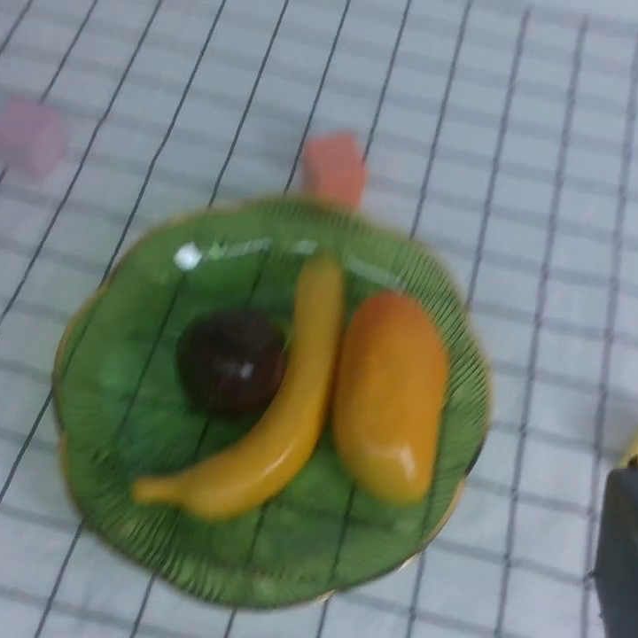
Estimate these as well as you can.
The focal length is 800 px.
Swiping on a touchscreen showing this image from the dark round fruit seen at (234, 344) straight over to the mango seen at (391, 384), would the swipe go right or left? Format: JSON
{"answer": "right"}
If a list named the mango as the bulky one and the plate seen at (324, 539) as the compact one, would the list contain an error? Format: JSON
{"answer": "yes"}
If the dark round fruit seen at (234, 344) were shoved sideways into the mango, which side of the dark round fruit seen at (234, 344) would take the hit, right or left, as the camera sees it? Format: JSON
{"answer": "right"}
